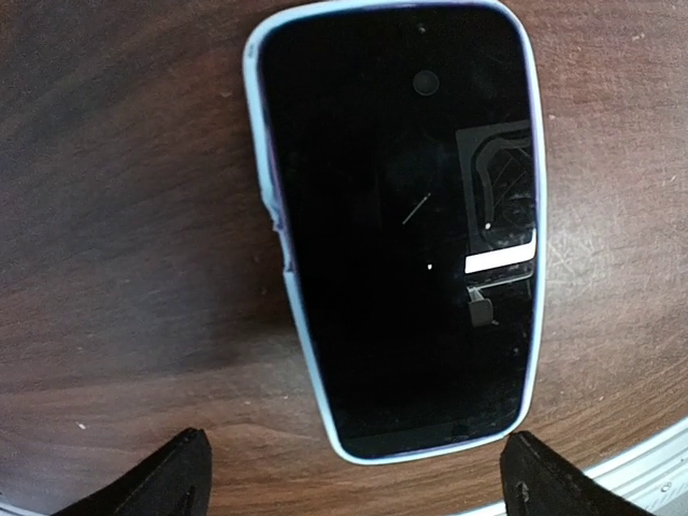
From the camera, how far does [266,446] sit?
0.135 metres

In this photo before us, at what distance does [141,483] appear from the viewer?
6.2cm

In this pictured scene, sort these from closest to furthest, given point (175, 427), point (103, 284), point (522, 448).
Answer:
1. point (522, 448)
2. point (103, 284)
3. point (175, 427)

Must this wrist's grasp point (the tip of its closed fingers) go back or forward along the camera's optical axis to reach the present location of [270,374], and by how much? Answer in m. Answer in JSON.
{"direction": "forward", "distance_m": 0.029}

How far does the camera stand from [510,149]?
0.088m

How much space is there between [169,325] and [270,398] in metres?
0.045

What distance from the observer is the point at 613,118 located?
0.310ft

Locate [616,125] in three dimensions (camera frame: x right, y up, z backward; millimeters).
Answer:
(91, 50, -95)

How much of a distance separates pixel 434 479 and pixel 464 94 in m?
0.157

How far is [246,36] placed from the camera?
0.278ft

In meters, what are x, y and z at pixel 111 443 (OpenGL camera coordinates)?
(-0.118, -0.085, -0.135)

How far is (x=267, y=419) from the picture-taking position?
129mm

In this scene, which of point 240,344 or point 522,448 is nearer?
point 522,448

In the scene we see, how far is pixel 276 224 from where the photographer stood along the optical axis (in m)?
0.097

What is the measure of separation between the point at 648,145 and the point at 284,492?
0.212m

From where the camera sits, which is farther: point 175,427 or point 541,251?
point 175,427

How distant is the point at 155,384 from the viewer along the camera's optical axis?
12.2 cm

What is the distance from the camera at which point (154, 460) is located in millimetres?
71

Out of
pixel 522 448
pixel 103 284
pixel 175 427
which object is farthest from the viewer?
pixel 175 427

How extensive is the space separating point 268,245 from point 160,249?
0.119 ft

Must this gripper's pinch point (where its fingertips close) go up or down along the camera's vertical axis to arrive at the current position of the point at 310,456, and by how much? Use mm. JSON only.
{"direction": "down", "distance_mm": 25}

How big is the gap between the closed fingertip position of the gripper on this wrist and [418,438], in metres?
0.037

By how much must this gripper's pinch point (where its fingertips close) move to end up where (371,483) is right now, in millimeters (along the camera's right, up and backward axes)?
(7, -44, -52)

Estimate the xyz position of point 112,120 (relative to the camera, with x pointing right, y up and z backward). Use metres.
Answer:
(-0.076, 0.047, -0.090)

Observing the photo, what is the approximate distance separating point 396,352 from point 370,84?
0.076m

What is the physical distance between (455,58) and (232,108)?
0.062 meters
